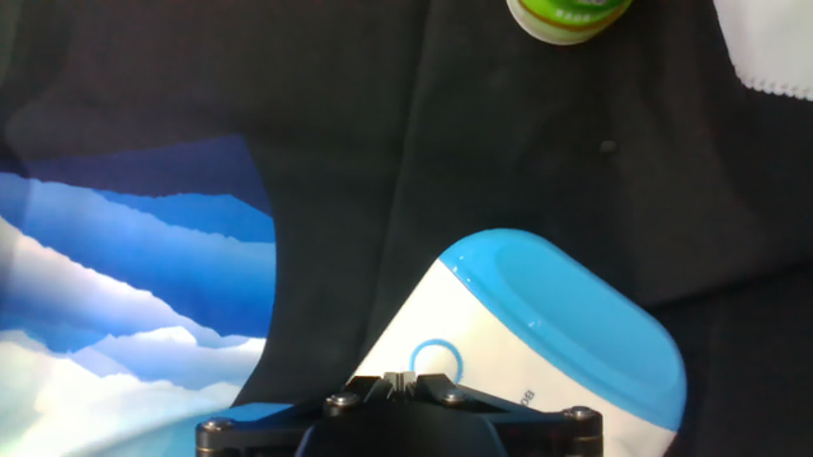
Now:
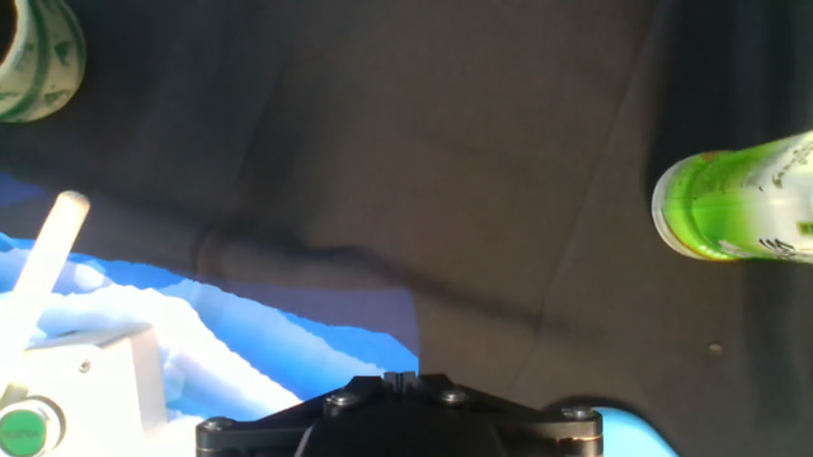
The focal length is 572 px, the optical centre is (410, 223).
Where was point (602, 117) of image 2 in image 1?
out of view
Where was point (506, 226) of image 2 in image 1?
[345, 51]
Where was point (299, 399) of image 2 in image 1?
[137, 290]
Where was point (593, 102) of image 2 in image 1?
out of view
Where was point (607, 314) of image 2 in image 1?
[479, 130]
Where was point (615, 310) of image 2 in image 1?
[486, 124]
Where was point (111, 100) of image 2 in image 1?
out of view
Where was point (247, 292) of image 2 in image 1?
[52, 177]
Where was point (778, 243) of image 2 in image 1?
out of view
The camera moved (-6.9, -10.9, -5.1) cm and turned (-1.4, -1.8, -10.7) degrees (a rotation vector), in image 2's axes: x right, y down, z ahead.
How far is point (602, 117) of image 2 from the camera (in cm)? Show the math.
Same point in image 1: out of view, so can't triangulate
Depth ≈ 37.2 cm
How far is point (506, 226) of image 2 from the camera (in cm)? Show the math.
Same point in image 1: (345, 51)
Lens distortion: small
Corrected for the turn = (345, 51) rotated by (1.4, 1.8, 10.7) degrees = (397, 29)
Parallax in y = 29 - 226 = -197 px
Pixels from centre = 29 - 223 = -194 px
Depth = (focal length × move down - pixels from centre × move ahead) / parallax = (572 × (-10.9) - (-194) × (-5.1)) / (-197) = (-6234.8 - 989.4) / (-197) = -7224.2 / (-197) = 36.7 cm
